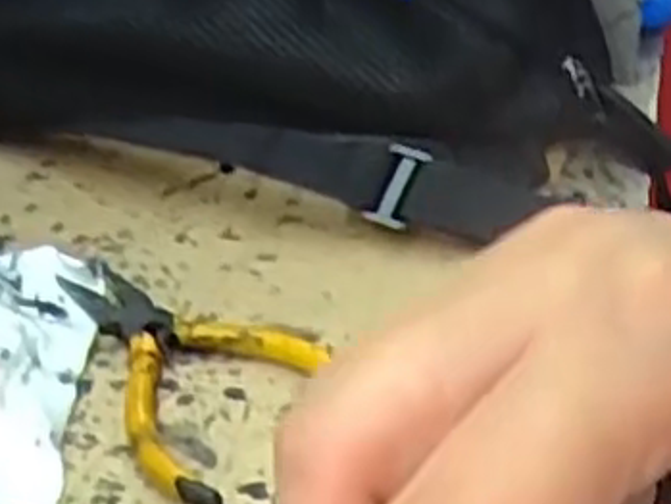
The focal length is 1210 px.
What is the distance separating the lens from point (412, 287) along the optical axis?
421 millimetres

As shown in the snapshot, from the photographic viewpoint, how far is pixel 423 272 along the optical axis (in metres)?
0.425

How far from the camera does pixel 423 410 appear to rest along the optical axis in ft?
0.551

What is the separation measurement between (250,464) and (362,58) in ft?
0.596

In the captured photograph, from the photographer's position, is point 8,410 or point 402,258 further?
point 402,258

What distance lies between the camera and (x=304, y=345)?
0.390m

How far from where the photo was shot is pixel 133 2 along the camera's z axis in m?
0.497

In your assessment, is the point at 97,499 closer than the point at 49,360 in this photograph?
Yes

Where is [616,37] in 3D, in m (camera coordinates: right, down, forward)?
(0.122, -0.093, 0.521)

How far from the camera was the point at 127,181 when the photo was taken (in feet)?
1.645

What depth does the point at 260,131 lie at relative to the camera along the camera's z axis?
469 mm

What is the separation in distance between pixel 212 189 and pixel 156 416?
5.08 inches

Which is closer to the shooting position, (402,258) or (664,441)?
(664,441)

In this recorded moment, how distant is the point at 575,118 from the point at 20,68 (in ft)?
0.763

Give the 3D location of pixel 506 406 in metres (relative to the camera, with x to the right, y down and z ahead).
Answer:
(0.022, 0.020, 0.159)

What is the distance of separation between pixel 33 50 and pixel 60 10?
2.1 centimetres

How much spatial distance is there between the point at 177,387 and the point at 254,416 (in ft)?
0.101

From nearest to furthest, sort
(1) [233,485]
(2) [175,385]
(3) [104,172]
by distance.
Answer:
1. (1) [233,485]
2. (2) [175,385]
3. (3) [104,172]

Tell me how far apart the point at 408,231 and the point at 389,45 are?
80 millimetres

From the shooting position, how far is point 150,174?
50.2cm

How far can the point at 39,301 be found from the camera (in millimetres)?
433

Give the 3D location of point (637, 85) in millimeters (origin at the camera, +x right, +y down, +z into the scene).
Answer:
(134, -74, 533)

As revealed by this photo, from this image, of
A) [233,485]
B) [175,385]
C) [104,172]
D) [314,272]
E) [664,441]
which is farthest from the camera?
[104,172]
